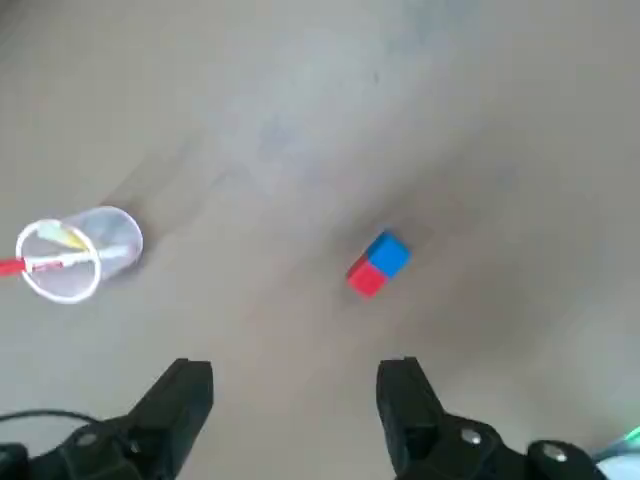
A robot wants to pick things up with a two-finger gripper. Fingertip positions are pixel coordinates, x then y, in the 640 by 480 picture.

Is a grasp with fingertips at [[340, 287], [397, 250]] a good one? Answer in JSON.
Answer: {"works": false, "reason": "finger_hits_object"}

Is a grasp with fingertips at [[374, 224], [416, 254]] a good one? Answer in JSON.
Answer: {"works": true}

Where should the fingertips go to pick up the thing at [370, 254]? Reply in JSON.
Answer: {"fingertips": [[355, 242], [395, 281]]}

